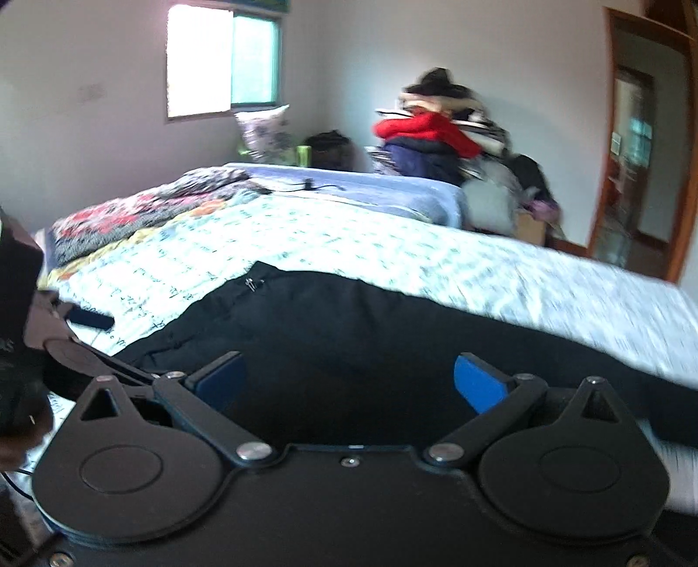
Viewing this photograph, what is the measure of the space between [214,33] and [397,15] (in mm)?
1565

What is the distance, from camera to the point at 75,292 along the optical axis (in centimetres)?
46.5

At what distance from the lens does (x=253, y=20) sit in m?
2.037

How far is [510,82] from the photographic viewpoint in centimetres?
191.2

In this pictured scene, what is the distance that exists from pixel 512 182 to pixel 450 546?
225.7 cm

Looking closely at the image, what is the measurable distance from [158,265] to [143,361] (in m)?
0.308

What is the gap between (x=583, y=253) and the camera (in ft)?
6.715

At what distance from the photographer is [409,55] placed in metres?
2.249

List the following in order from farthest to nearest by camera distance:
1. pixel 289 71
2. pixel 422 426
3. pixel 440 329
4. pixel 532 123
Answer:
1. pixel 289 71
2. pixel 532 123
3. pixel 440 329
4. pixel 422 426

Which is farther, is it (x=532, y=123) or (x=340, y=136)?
(x=340, y=136)

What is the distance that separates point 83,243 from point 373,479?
3.734ft

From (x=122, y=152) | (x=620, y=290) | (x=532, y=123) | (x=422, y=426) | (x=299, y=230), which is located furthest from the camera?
(x=532, y=123)

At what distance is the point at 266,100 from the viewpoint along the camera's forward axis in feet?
8.211

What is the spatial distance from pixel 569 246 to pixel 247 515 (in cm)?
265.7

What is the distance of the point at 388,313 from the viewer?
401 millimetres

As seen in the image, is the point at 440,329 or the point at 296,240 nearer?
the point at 440,329

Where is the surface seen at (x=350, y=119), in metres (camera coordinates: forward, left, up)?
(2.834, 0.023, 1.576)

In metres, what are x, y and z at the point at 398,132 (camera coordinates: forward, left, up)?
(1.973, -0.307, 1.002)

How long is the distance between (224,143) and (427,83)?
157.9cm

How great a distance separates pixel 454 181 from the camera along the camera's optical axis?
189.4 cm

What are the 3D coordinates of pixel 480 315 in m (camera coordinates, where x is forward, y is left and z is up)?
(0.393, -0.165, -0.041)

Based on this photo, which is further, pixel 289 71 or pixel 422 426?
pixel 289 71

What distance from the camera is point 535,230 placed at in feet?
6.452
